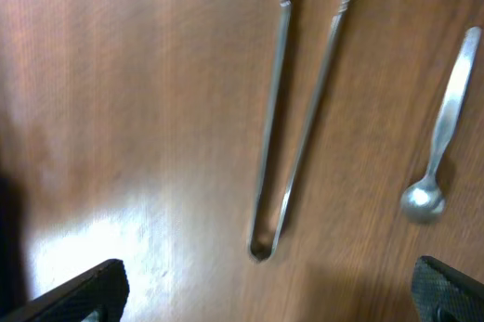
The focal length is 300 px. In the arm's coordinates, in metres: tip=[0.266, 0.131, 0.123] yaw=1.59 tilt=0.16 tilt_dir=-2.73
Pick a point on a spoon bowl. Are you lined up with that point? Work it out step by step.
Spoon bowl: at (423, 199)
Going straight down, the gripper lands at: (282, 159)
Offset right in the image ≈ 0.101 m
Offset up in the image ≈ -0.023 m
Image right, in the arm's axes = (cos(yaw), sin(yaw)) = (cos(1.59), sin(1.59)) = (-0.019, 1.000)
Image up, in the arm's axes = (-sin(yaw), cos(yaw)) = (-1.000, -0.019)
Move = offset right × image right + offset up × image up = 0.101 × (-0.019, 1.000) + (-0.023) × (-1.000, -0.019) = (0.021, 0.101) m
Target = tip + move = (0.266, 0.131) + (0.021, 0.101) = (0.287, 0.232) m
Distance to move = √(0.021² + 0.101²) = 0.103 m
Lined up (within 0.02 m)? 0.103 ≥ 0.02, so no
